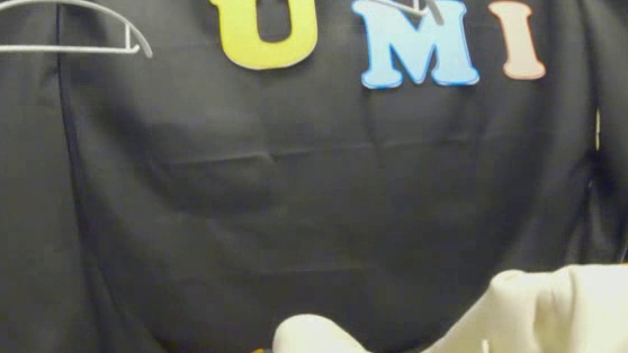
In the depth comparison of the cream garment seen at (548,349) and the spot at pixel (128,72), the closer one is the cream garment seen at (548,349).
Comparing the spot at pixel (455,5) and the spot at pixel (15,155), the more distant object is the spot at pixel (455,5).
The depth at the spot at pixel (205,216) is 34.7 inches.
The estimated depth of the spot at pixel (37,114) from the camera is 30.5 inches.
The photo places the spot at pixel (315,209) at a depth of 34.4 inches.
Between the spot at pixel (37,114) and the cream garment seen at (548,349), the distance is 44.9 inches.
